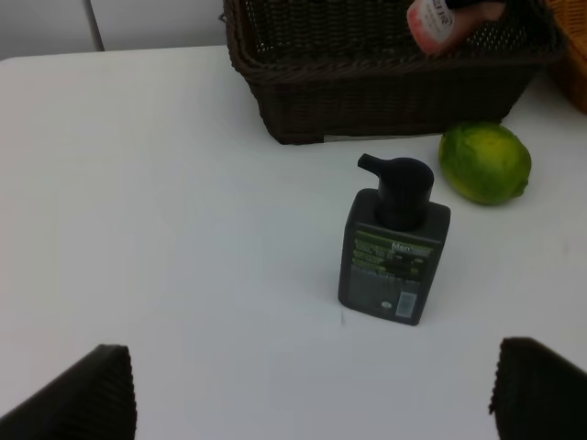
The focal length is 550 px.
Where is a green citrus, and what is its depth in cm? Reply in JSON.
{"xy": [484, 163], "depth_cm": 46.1}
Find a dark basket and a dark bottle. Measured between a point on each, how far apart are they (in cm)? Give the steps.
Dark basket: pixel (384, 102), depth: about 50.1 cm
Dark bottle: pixel (394, 247), depth: about 35.3 cm
Difference in the image plane: about 12.6 cm
Depth difference = 50.1 - 35.3 = 14.8 cm
Distance = sqrt(difference in the image plane^2 + depth difference^2) = sqrt(12.6^2 + 14.8^2) = 19.4 cm
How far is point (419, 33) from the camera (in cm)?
46.7
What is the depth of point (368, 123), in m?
0.525
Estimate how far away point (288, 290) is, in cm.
43.2
